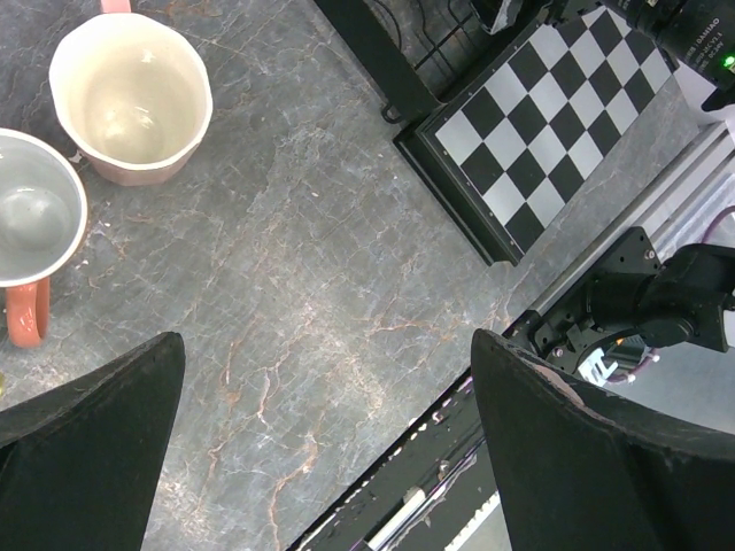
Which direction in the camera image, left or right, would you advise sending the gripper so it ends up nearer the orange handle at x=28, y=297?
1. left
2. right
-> 1
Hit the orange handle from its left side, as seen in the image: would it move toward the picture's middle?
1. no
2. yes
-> 2
